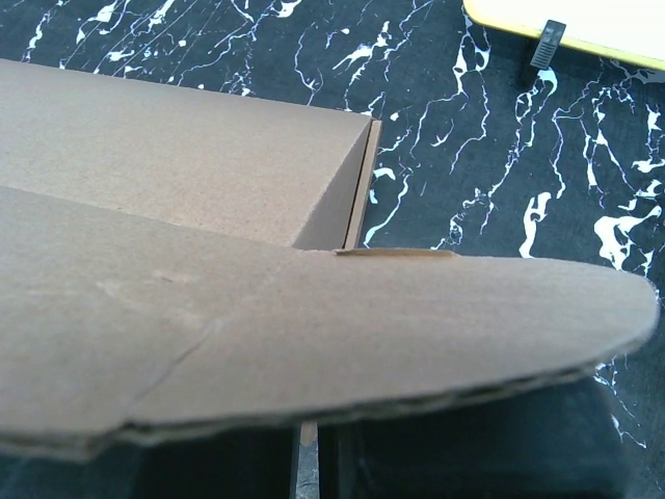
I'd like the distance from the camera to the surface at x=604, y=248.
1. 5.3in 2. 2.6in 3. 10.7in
3
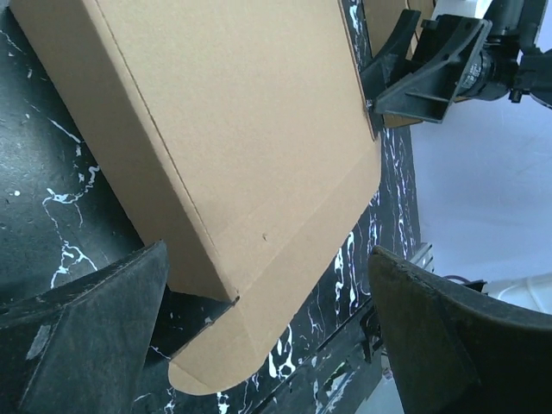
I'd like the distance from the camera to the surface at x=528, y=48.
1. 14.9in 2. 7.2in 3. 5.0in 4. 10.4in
1
